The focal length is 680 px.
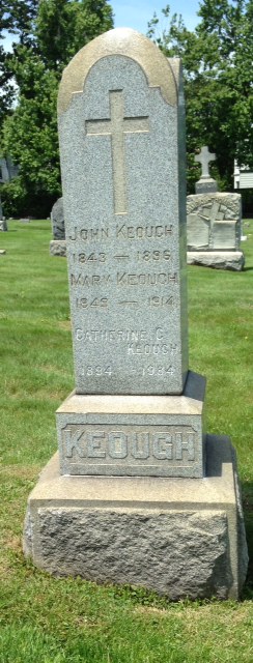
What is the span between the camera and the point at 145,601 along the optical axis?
3414 millimetres

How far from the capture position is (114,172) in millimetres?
3502

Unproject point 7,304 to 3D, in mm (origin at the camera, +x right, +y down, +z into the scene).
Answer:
(-1813, -420, 10336)

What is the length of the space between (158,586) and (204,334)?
5679 mm

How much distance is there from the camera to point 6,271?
13734 millimetres

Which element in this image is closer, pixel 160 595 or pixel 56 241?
pixel 160 595

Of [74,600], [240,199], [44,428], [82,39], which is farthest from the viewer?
[82,39]

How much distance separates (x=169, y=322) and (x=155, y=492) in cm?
90

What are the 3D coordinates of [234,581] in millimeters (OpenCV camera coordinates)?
(548, 1268, 3426)

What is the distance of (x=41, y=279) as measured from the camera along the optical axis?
13.0m

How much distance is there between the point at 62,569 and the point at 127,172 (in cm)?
211

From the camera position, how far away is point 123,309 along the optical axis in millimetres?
3686

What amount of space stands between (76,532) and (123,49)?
2.47m

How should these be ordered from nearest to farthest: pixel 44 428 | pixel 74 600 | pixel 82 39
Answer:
pixel 74 600 < pixel 44 428 < pixel 82 39

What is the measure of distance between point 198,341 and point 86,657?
234 inches

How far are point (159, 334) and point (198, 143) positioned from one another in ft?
114

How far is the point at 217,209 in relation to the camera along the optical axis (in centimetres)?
1532

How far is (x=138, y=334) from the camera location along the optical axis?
370cm

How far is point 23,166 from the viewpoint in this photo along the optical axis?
116ft

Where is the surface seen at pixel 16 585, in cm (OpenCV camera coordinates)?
(-56, 129, 344)

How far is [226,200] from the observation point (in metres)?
15.2

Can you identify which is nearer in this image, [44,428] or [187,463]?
[187,463]
